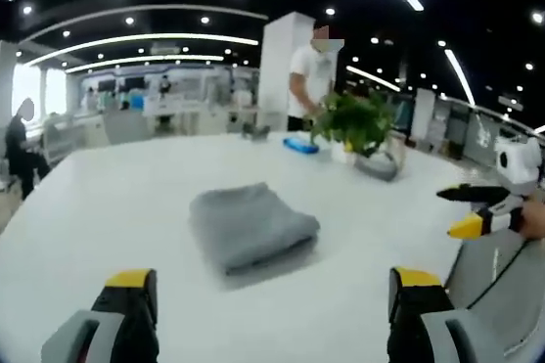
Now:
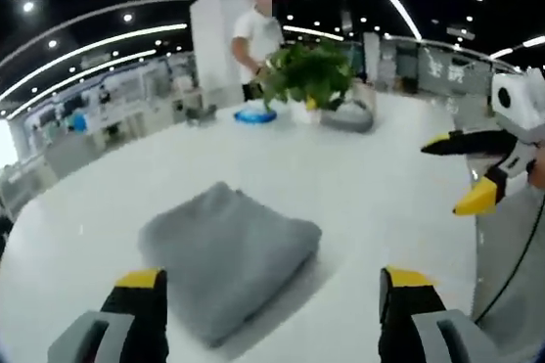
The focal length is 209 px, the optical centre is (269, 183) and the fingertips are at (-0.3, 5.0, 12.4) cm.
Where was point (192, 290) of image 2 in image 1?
[223, 236]
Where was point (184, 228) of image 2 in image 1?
[229, 202]
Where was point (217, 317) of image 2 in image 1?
[234, 256]
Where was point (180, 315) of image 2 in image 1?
[209, 248]
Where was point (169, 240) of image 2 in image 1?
[217, 207]
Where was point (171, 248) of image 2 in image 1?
[216, 212]
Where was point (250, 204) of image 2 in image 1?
[278, 200]
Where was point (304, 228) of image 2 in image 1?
[308, 220]
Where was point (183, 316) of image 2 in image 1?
[211, 249]
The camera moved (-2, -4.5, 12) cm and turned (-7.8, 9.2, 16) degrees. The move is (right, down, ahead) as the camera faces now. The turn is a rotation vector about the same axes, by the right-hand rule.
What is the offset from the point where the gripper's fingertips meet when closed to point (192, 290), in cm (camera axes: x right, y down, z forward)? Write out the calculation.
Match in image 1: (223, 236)
Lens distortion: too large to triangulate
Depth ≈ 18.4 cm
Right of the camera ≈ -8.0 cm
Down from the camera ≈ 10.9 cm
Offset = (right, down, depth) − fingertips = (-8.0, 10.9, 18.4) − (-0.3, 5.0, 12.4) = (-7.7, 5.9, 6.0) cm
If I closed now, would that point be between the fingertips? no
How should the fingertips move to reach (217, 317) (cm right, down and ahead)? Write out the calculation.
Match in image 1: (234, 256)
Lens distortion: too large to triangulate
Depth ≈ 15.9 cm
Right of the camera ≈ -4.8 cm
Down from the camera ≈ 12.3 cm
Offset = (right, down, depth) − fingertips = (-4.8, 12.3, 15.9) − (-0.3, 5.0, 12.4) = (-4.5, 7.3, 3.5) cm
If I closed now, would that point be between the fingertips? no
